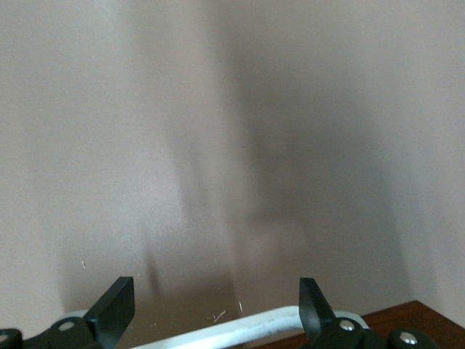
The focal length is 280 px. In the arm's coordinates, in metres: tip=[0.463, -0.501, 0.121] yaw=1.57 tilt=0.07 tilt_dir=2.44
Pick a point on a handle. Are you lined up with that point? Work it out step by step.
Handle: pixel (240, 328)
Going straight down, the gripper lands at: (219, 233)
Error right in the image ≈ 0.012 m
Error up in the image ≈ -0.022 m
Image right, in the arm's axes = (cos(yaw), sin(yaw)) = (cos(1.57), sin(1.57)) = (0.001, 1.000)
Image up, in the arm's axes = (-sin(yaw), cos(yaw)) = (-1.000, 0.001)
Move = error right × image right + error up × image up = 0.012 × (0.001, 1.000) + (-0.022) × (-1.000, 0.001) = (0.022, 0.012) m
Target = tip + move = (0.463, -0.501) + (0.022, 0.012) = (0.485, -0.489) m
Length of the move = √(0.022² + 0.012²) = 0.025 m
Lined up (within 0.02 m)? 0.025 ≥ 0.02, so no
